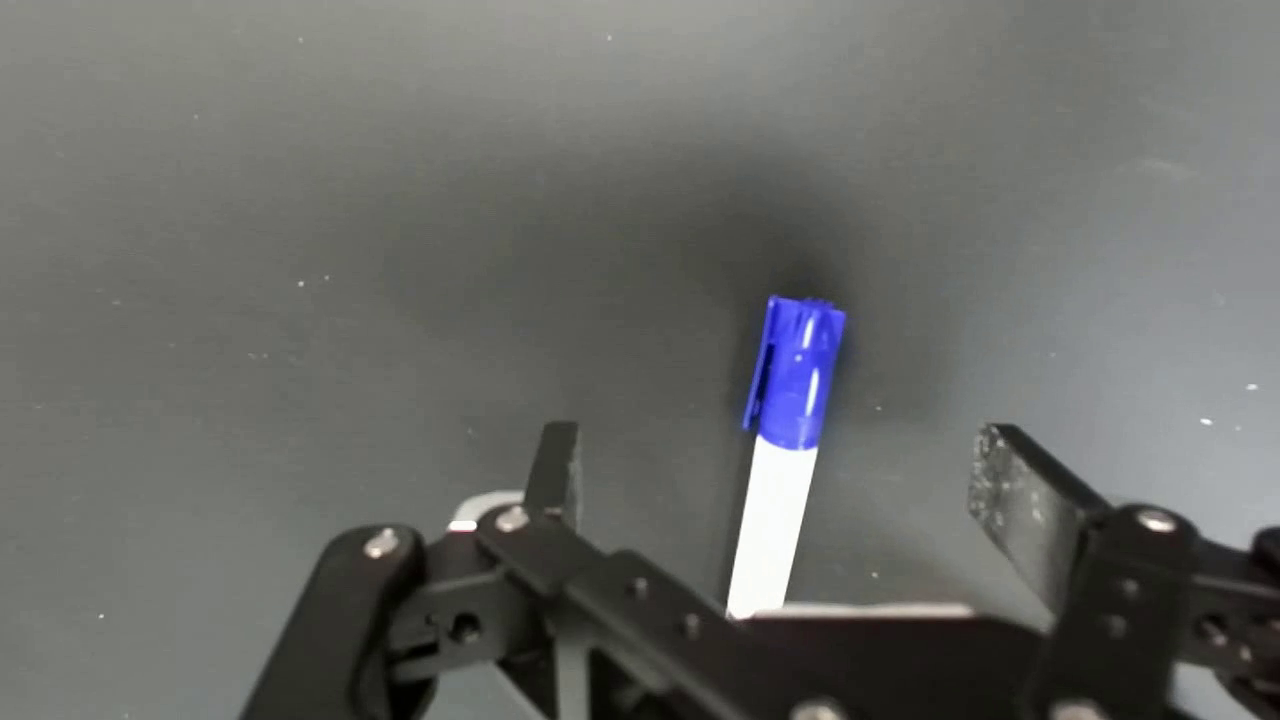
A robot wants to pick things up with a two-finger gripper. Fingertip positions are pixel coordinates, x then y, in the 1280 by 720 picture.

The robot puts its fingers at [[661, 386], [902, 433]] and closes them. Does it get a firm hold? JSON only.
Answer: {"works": true}

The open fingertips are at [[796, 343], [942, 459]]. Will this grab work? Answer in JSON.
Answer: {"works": false, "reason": "finger_hits_object"}

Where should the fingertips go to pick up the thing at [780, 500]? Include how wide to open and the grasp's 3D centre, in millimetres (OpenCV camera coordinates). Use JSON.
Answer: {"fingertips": [[713, 454], [828, 469]], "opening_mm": 32, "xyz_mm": [35, 27, 204]}

